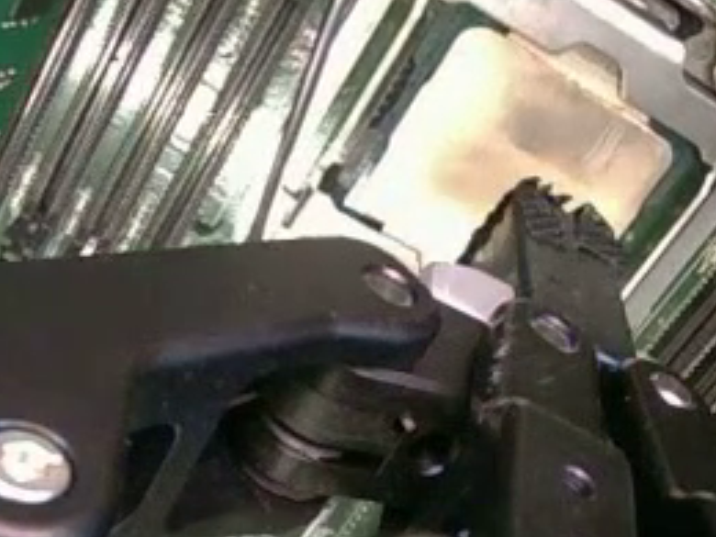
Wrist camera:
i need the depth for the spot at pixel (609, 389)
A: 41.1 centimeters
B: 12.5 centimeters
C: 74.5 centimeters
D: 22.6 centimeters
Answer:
B
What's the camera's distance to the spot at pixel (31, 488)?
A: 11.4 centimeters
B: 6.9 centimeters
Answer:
B
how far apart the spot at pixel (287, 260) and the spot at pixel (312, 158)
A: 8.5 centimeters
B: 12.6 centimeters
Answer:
A
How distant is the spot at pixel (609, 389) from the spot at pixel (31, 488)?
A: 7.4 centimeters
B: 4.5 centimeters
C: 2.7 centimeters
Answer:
A
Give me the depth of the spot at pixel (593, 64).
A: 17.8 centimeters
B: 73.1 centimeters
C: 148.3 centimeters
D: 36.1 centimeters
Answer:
A
